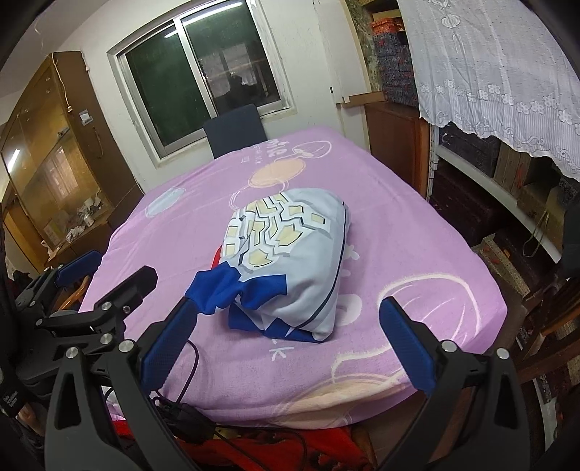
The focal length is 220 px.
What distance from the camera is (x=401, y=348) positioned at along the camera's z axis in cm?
8.0

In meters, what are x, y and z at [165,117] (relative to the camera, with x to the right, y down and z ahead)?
(-0.955, -0.940, 1.381)

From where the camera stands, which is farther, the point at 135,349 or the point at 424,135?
the point at 424,135

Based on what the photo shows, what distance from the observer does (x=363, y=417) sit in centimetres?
18.0

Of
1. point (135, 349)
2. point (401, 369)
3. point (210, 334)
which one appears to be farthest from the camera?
point (210, 334)

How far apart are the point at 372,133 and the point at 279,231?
1487 mm

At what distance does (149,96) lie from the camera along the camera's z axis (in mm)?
1232

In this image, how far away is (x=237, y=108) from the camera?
1.317 m

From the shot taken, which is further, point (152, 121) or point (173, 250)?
point (152, 121)

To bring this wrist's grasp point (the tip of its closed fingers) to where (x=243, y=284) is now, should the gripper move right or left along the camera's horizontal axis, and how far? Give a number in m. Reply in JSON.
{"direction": "left", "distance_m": 0.045}

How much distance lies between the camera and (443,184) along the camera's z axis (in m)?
0.948

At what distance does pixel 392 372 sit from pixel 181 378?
0.253 m

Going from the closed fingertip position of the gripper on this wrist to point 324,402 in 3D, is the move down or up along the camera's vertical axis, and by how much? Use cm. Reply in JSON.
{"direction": "down", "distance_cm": 12.9}

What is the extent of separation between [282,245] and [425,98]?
93.9 cm

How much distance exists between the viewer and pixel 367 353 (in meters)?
0.202

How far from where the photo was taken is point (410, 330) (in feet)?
0.248

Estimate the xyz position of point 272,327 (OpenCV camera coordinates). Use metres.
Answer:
(-0.017, 0.103, 0.240)

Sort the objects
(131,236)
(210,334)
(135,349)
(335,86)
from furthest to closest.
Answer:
(335,86) > (131,236) > (210,334) > (135,349)

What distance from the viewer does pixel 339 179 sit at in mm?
478

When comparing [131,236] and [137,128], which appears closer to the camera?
[131,236]

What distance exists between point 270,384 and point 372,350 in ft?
0.378

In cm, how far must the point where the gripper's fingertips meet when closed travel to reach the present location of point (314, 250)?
10.8

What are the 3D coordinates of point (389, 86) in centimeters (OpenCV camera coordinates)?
(68.2, -101.0, 112.0)

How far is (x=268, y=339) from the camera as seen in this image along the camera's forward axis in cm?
24.8

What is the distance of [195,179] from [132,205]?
1.011m

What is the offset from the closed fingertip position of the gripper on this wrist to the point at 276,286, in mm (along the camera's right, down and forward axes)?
(-11, 8, 72)

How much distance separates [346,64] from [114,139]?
1.782m
